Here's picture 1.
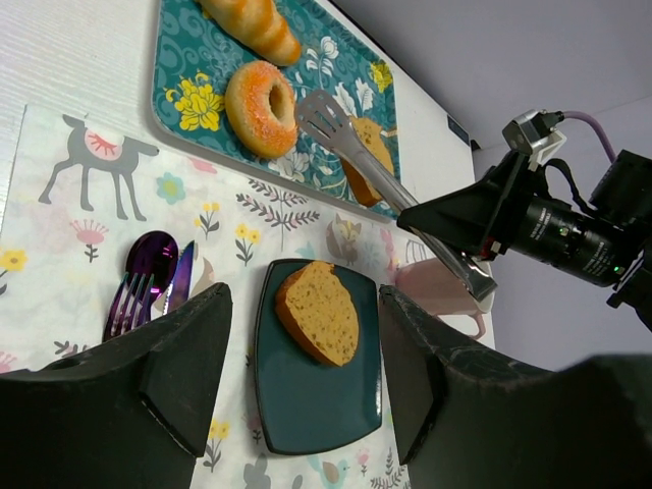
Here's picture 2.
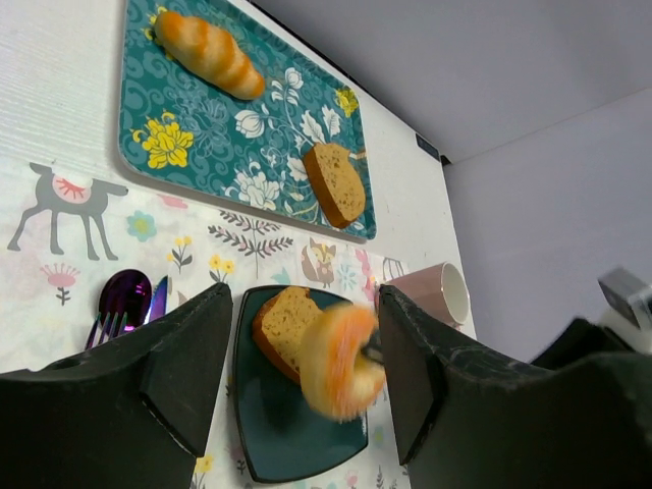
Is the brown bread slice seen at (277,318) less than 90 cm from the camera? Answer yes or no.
yes
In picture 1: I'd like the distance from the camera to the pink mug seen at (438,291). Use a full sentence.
Relative to the camera, the pink mug seen at (438,291) sits at a depth of 50.8 cm.
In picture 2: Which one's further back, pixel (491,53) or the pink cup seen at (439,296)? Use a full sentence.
Comparing pixel (491,53) with the pink cup seen at (439,296), the object at greater depth is pixel (491,53).
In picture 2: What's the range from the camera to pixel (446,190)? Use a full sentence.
The scene depth at pixel (446,190) is 91.1 cm.
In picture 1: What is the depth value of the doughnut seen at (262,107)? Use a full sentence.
The doughnut seen at (262,107) has a depth from the camera of 38.0 cm.
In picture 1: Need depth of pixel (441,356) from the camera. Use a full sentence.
Pixel (441,356) appears at a camera distance of 8.1 cm.
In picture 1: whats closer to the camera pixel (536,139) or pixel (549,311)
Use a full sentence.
Out of pixel (536,139) and pixel (549,311), closest to the camera is pixel (536,139).
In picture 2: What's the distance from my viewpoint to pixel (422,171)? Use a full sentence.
Relative to the camera, pixel (422,171) sits at a depth of 83.6 cm.
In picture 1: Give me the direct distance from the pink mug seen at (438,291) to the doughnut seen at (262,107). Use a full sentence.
As the crow flies, the pink mug seen at (438,291) to the doughnut seen at (262,107) is 30.7 cm.
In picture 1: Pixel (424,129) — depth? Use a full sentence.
The scene depth at pixel (424,129) is 73.5 cm.
